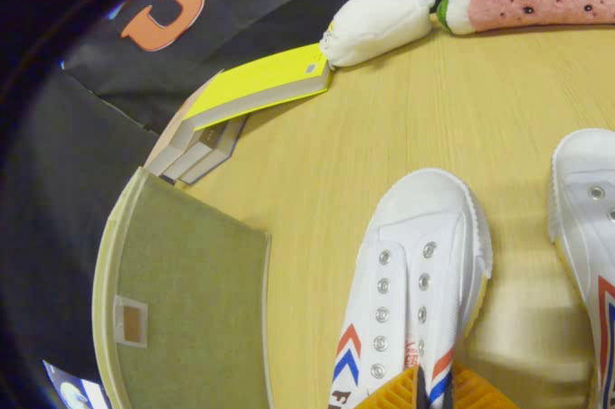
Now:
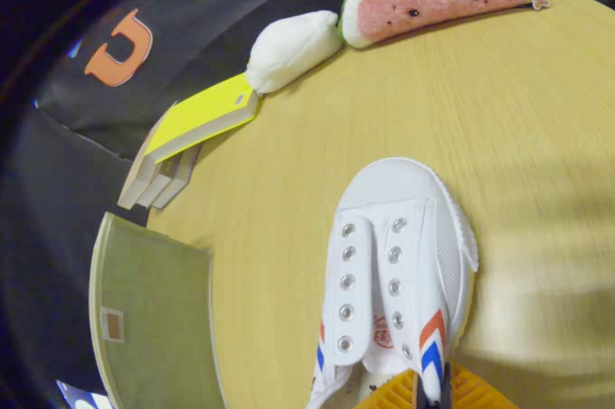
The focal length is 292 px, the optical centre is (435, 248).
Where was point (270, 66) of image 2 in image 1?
[360, 36]
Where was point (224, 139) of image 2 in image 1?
[284, 110]
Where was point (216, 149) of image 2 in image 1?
[272, 121]
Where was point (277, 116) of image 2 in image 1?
[353, 91]
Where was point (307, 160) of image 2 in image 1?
[424, 138]
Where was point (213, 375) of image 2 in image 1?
[261, 387]
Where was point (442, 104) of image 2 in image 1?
[587, 105]
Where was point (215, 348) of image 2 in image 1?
[266, 354]
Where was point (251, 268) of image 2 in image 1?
[340, 258]
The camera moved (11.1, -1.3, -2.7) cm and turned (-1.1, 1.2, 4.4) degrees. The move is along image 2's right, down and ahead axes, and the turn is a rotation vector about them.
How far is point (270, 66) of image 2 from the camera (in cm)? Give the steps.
Match in image 1: (360, 36)
Lens distortion: too large to triangulate
Depth ~ 28.9 cm
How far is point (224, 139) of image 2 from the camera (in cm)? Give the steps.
Match in image 1: (284, 110)
Lens distortion: too large to triangulate
Depth ~ 40.4 cm
